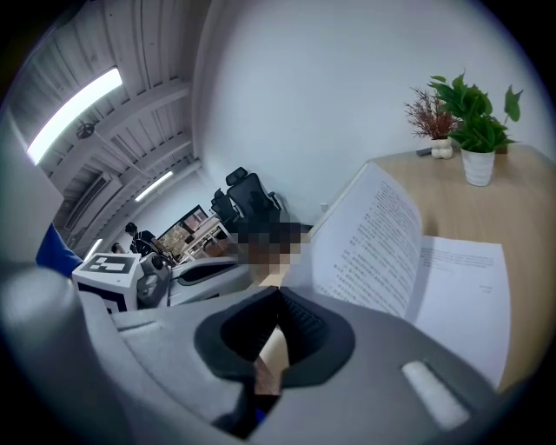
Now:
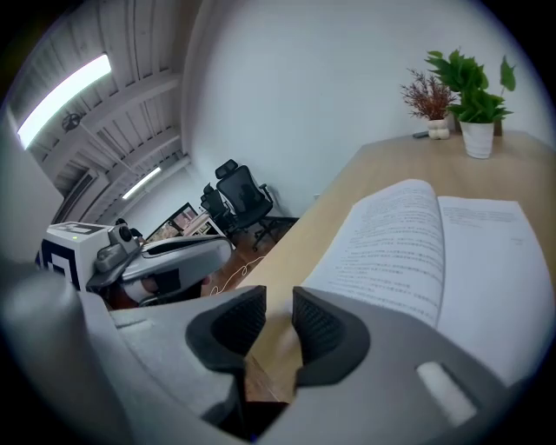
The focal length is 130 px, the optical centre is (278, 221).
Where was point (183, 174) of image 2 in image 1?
[194, 177]
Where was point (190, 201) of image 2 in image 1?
[201, 203]
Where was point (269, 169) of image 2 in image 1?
[277, 177]
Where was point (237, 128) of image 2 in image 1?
[247, 137]
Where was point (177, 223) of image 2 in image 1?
[188, 224]
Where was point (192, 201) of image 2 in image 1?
[202, 203]
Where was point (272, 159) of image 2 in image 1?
[280, 168]
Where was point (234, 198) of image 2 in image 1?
[243, 204]
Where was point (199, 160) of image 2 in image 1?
[210, 164]
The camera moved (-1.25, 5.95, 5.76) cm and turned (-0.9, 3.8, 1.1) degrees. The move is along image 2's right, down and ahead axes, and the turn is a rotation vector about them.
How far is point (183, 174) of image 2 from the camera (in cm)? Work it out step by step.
Match in image 1: (194, 177)
Lens distortion: too large to triangulate
Estimated depth ≈ 388.4 cm
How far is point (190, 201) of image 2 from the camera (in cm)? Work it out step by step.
Match in image 1: (201, 203)
Lens distortion: too large to triangulate
Estimated depth ≈ 416.5 cm
